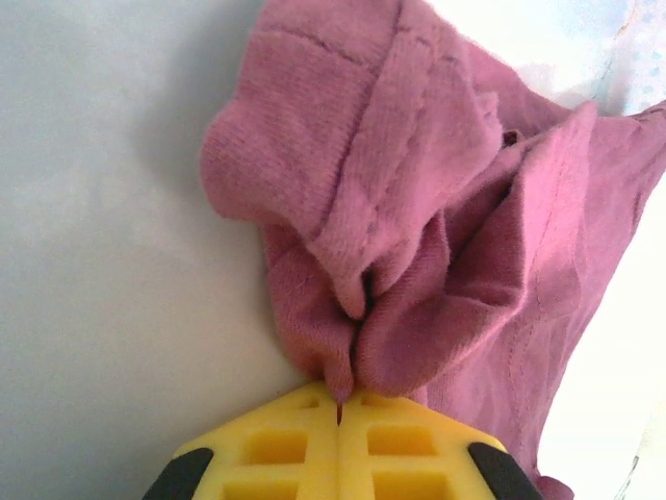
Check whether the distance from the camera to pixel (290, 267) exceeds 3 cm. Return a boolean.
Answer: True
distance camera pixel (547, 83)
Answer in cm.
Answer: 12.2 cm.
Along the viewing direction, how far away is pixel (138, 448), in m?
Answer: 0.064 m.
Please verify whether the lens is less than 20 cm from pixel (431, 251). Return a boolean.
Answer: True
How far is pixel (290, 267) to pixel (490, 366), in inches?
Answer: 3.2 in.
